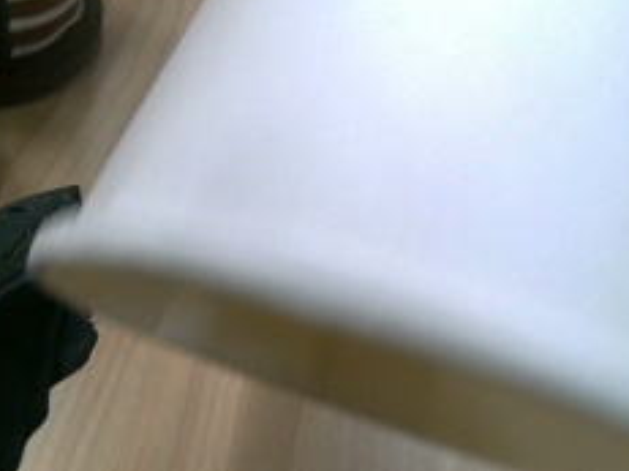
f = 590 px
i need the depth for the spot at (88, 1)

0.250 m

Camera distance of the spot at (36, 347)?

0.079 m

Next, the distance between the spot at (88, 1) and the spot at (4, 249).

0.212 m

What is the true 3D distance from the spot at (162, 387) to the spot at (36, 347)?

0.115 m

